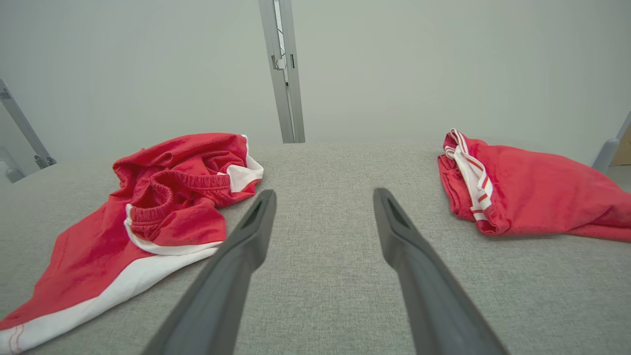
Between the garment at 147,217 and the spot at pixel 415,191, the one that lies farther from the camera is the spot at pixel 415,191.
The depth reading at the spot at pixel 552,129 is 698 mm.
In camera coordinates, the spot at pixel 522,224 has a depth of 226 mm.
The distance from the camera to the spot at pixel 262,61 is 685 mm.
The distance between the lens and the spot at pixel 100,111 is 818 mm.
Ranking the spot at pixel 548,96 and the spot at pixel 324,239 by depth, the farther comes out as the spot at pixel 548,96.
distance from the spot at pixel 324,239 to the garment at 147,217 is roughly 170 mm
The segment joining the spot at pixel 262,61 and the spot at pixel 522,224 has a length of 682 mm.
